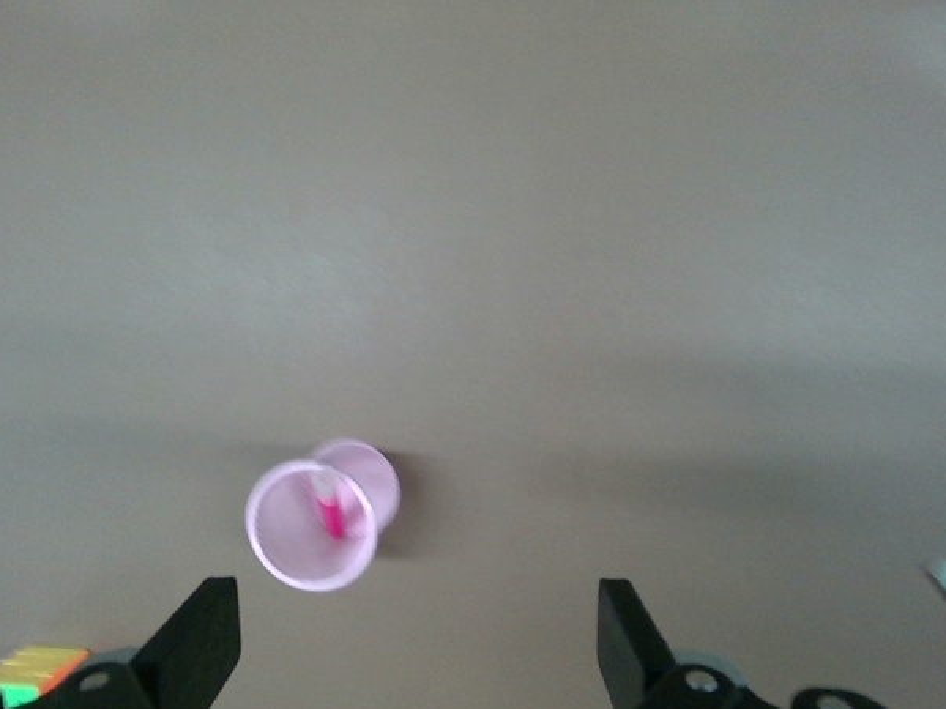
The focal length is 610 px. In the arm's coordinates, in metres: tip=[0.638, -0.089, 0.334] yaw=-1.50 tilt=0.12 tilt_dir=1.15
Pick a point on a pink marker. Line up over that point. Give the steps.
Pink marker: pixel (333, 512)
Spot straight below the gripper: (489, 448)
Error right in the image ~ -0.123 m
Error up in the image ~ -0.047 m
Image right, in the arm's axes = (cos(yaw), sin(yaw)) = (cos(-1.50), sin(-1.50)) = (0.071, -0.997)
Image up, in the arm's axes = (-sin(yaw), cos(yaw)) = (0.997, 0.071)
Move = error right * image right + error up * image up = -0.123 * (0.071, -0.997) + (-0.047) * (0.997, 0.071) = (-0.056, 0.119) m
Target = tip + move = (0.638, -0.089) + (-0.056, 0.119) = (0.582, 0.030) m
Length of the move = sqrt((-0.056)**2 + 0.119**2) = 0.132 m
Lined up to begin with (within 0.02 m)? 0.132 >= 0.02, so no
